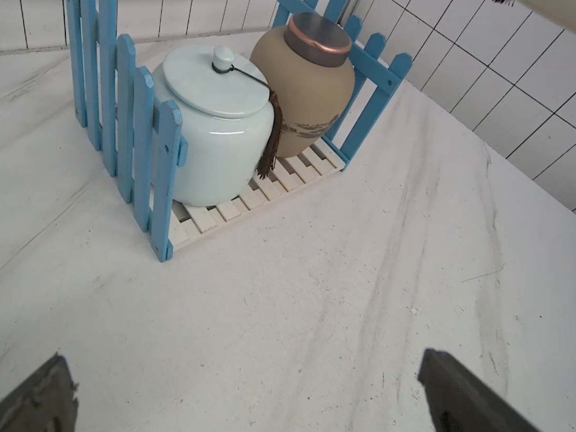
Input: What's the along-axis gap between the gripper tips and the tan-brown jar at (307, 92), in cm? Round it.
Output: Around 29 cm forward.
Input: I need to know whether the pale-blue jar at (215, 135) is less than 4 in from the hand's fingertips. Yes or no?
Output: no
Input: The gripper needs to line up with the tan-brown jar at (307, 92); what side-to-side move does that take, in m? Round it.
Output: Just about 0.07 m to the right.
